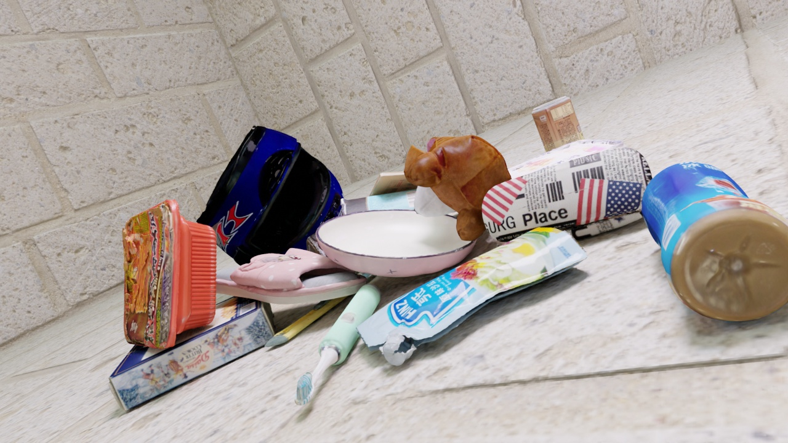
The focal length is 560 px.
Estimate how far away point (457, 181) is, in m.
0.617
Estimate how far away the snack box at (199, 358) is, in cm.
71.5
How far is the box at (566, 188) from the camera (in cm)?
54.7
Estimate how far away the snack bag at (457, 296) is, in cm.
48.1
